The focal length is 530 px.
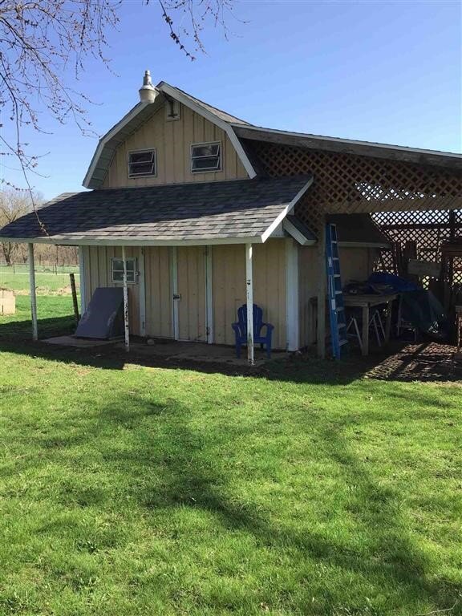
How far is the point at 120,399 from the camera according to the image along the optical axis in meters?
6.55

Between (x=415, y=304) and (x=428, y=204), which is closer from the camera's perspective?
(x=428, y=204)

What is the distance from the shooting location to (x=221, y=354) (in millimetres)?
9688

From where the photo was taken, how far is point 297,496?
12.7ft

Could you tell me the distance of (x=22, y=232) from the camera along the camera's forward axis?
11.2 metres

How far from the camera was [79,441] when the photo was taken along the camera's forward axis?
503 centimetres

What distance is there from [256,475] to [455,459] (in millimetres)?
1796

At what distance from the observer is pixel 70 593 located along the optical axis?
2775 millimetres

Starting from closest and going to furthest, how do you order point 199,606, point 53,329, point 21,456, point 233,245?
point 199,606 → point 21,456 → point 233,245 → point 53,329

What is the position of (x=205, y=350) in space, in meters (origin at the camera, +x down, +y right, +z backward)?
(0.82, -0.49, -10.10)

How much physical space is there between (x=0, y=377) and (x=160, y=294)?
434cm

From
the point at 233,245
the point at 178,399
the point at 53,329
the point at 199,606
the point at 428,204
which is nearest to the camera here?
the point at 199,606

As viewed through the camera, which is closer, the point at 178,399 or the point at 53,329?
the point at 178,399

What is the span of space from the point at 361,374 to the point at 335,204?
3.09 m

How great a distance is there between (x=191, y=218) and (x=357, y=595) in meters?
7.45

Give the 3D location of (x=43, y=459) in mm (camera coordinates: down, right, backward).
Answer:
(1318, -1624, -4559)

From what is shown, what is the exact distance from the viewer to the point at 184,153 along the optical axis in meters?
11.4

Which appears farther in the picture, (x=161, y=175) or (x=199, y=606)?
(x=161, y=175)

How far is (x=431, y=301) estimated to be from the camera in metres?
11.7

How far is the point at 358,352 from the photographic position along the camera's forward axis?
33.9 feet

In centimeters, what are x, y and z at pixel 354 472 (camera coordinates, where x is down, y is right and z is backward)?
(135, 101, -430)

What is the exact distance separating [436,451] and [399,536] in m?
1.69

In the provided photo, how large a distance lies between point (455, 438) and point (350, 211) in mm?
5049
